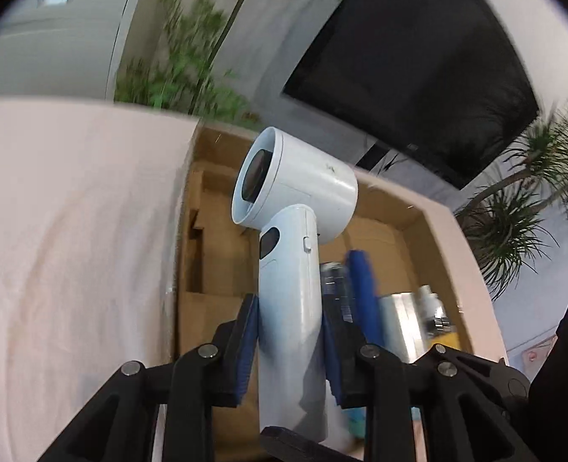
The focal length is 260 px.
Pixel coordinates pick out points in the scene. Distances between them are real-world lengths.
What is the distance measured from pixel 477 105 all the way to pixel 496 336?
82.7 centimetres

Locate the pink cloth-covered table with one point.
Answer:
[55, 236]

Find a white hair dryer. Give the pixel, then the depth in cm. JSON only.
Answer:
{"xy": [291, 211], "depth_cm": 13.5}

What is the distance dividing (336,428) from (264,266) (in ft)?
0.663

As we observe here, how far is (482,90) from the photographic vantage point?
0.640 m

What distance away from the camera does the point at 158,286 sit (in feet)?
0.755

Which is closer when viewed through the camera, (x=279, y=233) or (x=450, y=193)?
(x=279, y=233)

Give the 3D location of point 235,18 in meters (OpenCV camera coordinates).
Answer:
(-0.154, -0.664, 0.599)

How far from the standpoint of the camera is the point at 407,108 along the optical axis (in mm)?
724

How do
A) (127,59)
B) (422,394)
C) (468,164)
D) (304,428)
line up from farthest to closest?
1. (468,164)
2. (127,59)
3. (304,428)
4. (422,394)

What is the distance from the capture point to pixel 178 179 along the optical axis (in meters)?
0.314

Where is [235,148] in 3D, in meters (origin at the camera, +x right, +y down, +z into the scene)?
(-0.058, -0.098, 0.294)

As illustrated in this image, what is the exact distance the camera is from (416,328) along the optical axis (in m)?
0.252

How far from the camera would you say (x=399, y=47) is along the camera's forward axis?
1.784 ft

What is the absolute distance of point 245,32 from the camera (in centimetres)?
65.1

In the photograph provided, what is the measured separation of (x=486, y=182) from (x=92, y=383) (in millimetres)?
1834

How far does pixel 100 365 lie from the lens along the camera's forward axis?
15.9 centimetres

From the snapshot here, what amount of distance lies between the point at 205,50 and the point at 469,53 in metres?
0.840

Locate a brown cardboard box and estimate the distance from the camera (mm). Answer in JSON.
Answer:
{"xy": [422, 244], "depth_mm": 476}

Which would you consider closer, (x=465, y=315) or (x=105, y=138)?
(x=105, y=138)
